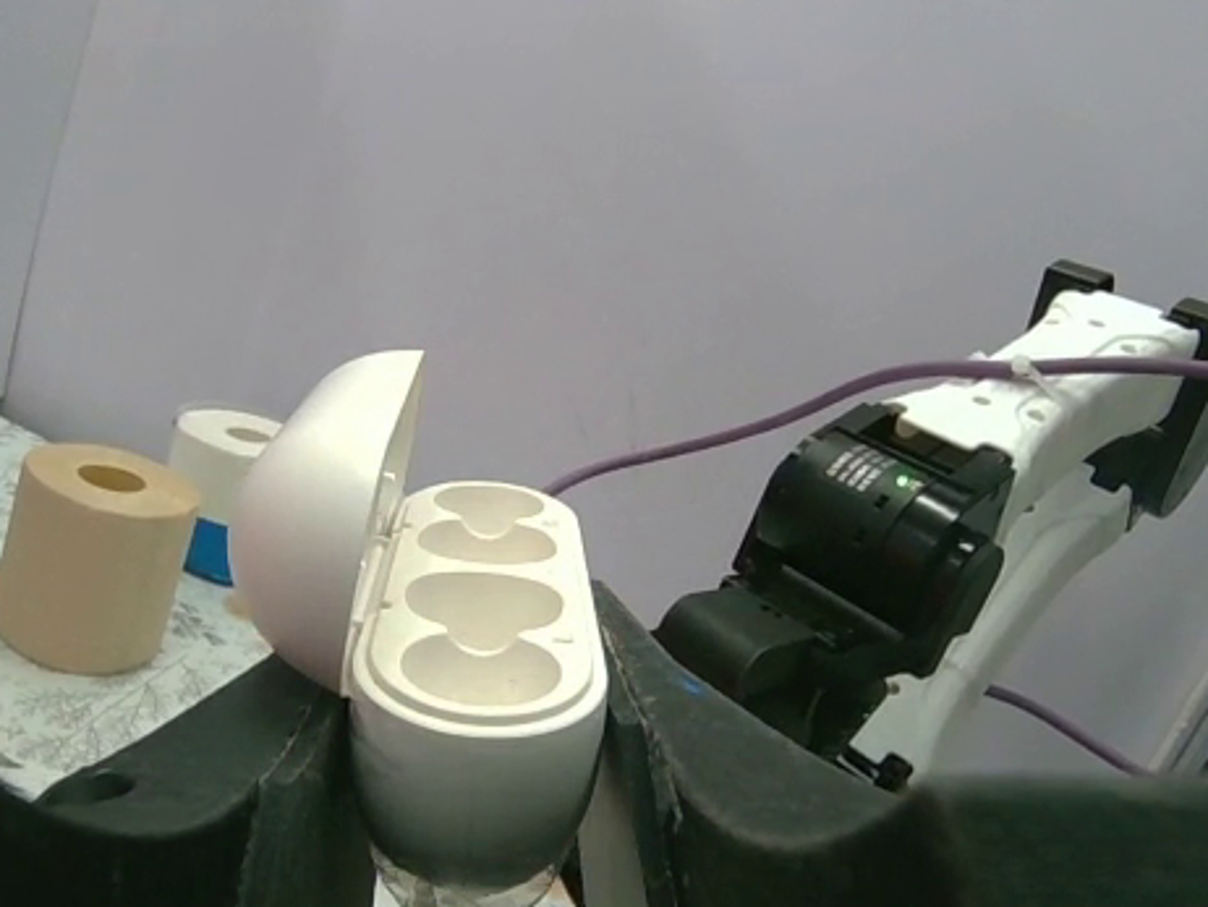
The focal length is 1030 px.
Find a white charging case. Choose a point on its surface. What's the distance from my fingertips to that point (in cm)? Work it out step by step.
Where the fingertips would meet: at (479, 599), depth ≈ 14.9 cm
White charging case: at (437, 607), depth ≈ 11.1 cm
Ahead = object depth − fingertip depth = 11.1 − 14.9 = -3.8 cm
Right of the fingertips ≈ -0.4 cm
Down from the fingertips ≈ -0.4 cm
Distance = √(ahead² + right² + down²) = √((-3.8)² + (-0.4)² + (-0.4)²) = 3.8 cm
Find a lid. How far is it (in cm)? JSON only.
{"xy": [320, 492], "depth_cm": 10.0}
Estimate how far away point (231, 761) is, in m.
0.081
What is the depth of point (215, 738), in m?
0.086
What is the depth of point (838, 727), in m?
0.385
